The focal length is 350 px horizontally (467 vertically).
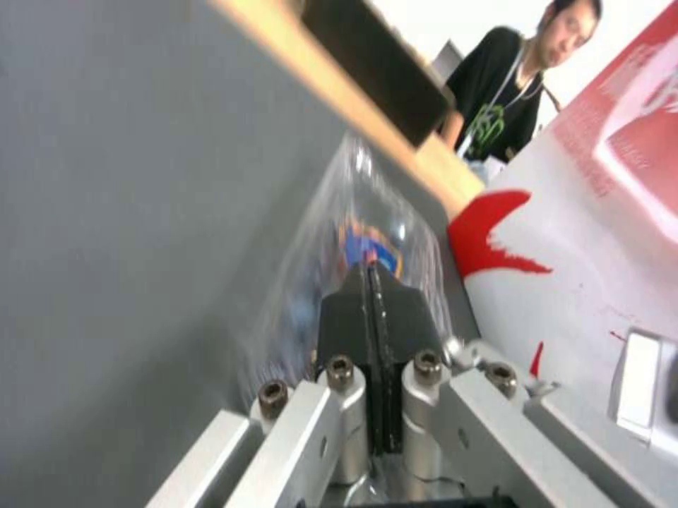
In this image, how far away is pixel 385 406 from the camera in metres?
0.104

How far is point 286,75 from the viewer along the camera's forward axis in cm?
34.2

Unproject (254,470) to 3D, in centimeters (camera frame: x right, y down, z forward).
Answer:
(-1.7, 3.3, 7.1)

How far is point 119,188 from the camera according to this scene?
157mm

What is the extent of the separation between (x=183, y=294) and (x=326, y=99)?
279 mm

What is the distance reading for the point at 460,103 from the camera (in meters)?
1.569

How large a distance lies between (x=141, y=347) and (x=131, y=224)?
0.045m

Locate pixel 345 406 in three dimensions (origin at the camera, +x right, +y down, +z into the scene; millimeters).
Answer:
(2, 29, 92)

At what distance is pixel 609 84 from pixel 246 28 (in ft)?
1.110

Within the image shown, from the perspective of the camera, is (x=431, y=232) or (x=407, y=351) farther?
(x=431, y=232)

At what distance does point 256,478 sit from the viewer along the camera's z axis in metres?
0.069

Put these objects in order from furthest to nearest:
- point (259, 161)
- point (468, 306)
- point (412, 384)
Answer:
point (468, 306), point (259, 161), point (412, 384)

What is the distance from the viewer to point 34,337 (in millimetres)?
110

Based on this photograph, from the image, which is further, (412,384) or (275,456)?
(412,384)

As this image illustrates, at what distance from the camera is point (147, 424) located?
12.0 centimetres

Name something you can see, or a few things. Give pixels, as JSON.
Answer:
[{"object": "container", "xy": [352, 212]}]

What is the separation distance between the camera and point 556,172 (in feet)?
1.037

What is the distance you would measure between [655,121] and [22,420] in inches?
14.82
